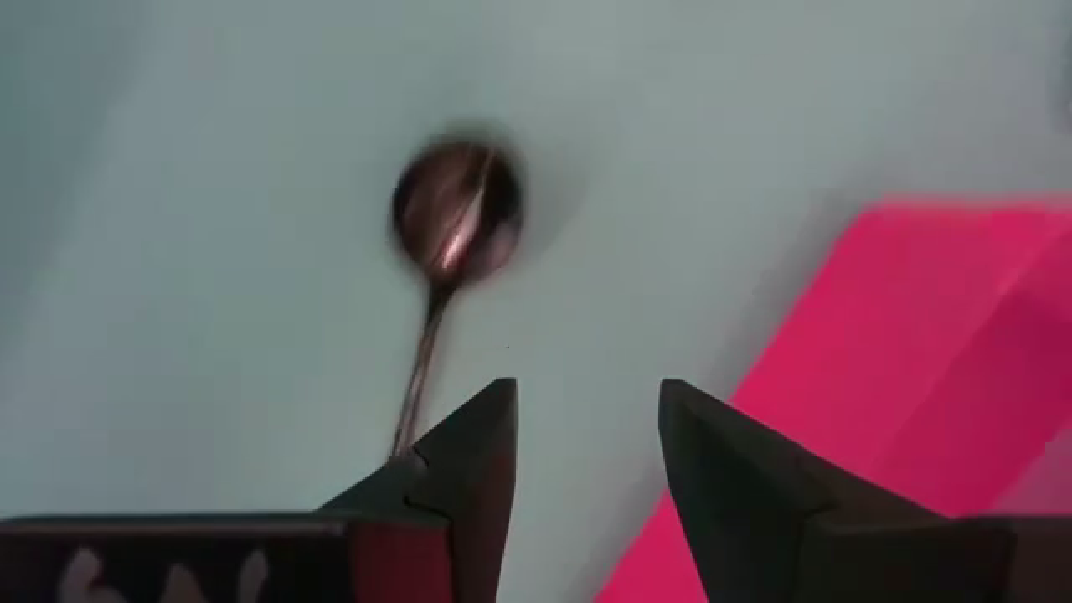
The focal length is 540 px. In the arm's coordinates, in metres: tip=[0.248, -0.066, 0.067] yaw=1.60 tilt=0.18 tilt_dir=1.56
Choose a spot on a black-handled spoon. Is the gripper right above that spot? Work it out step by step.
Black-handled spoon: pixel (453, 205)
Going straight down, the gripper lands at: (530, 285)
Gap right in the image ≈ -0.024 m
Gap up in the image ≈ 0.030 m
Image right, in the arm's axes = (cos(yaw), sin(yaw)) = (cos(1.60), sin(1.60)) = (-0.029, 1.000)
Image up, in the arm's axes = (-sin(yaw), cos(yaw)) = (-1.000, -0.029)
Move = gap right × image right + gap up × image up = -0.024 × (-0.029, 1.000) + 0.030 × (-1.000, -0.029) = (-0.029, -0.025) m
Goal = tip + move = (0.248, -0.066) + (-0.029, -0.025) = (0.219, -0.091) m
Distance to move = √((-0.029)² + (-0.025)²) = 0.038 m
Lined up (within 0.02 m)? 0.038 ≥ 0.02, so no
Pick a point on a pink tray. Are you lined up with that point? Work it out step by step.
Pink tray: pixel (907, 335)
Going straight down, the gripper lands at: (530, 285)
Gap right in the image ≈ 0.103 m
Gap up in the image ≈ -0.007 m
Image right, in the arm's axes = (cos(yaw), sin(yaw)) = (cos(1.60), sin(1.60)) = (-0.029, 1.000)
Image up, in the arm's axes = (-sin(yaw), cos(yaw)) = (-1.000, -0.029)
Move = gap right × image right + gap up × image up = 0.103 × (-0.029, 1.000) + (-0.007) × (-1.000, -0.029) = (0.004, 0.103) m
Goal = tip + move = (0.248, -0.066) + (0.004, 0.103) = (0.252, 0.037) m
Distance to move = √(0.004² + 0.103²) = 0.103 m
Lined up (within 0.02 m)? 0.103 ≥ 0.02, so no
